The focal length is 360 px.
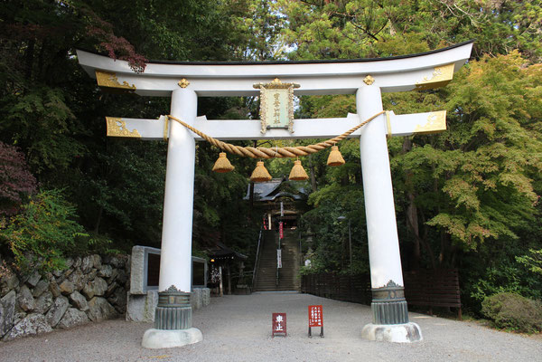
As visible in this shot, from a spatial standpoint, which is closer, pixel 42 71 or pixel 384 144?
pixel 384 144

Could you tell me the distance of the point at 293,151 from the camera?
6109 millimetres

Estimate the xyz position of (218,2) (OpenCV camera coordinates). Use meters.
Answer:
(-2.08, -7.01, 14.10)

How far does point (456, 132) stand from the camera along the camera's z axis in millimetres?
8289

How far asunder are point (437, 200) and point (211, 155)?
361 inches

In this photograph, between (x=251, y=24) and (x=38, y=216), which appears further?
(x=251, y=24)

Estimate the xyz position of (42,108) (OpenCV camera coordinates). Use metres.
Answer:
(-4.05, -1.29, 6.37)

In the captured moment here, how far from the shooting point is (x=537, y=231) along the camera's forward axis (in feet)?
36.0

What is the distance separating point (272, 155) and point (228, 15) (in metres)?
11.5

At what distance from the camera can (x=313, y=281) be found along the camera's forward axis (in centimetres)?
1761

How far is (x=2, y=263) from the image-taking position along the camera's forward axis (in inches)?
228

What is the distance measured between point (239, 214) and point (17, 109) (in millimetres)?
18166

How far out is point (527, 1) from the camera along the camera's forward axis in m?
13.4

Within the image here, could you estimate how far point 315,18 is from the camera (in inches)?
568

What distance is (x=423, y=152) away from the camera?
26.0 ft

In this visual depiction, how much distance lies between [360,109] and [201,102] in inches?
354

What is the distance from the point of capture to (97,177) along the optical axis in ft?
31.8

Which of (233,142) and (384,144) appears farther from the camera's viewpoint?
(233,142)

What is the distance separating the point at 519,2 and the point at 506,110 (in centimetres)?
934

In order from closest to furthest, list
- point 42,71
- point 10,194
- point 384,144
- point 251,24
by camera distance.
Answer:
point 10,194 → point 384,144 → point 42,71 → point 251,24

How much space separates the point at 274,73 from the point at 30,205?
470 centimetres

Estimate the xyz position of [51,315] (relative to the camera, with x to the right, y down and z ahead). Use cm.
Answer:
(-414, 254, 678)

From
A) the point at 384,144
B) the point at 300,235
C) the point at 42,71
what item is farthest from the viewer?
the point at 300,235
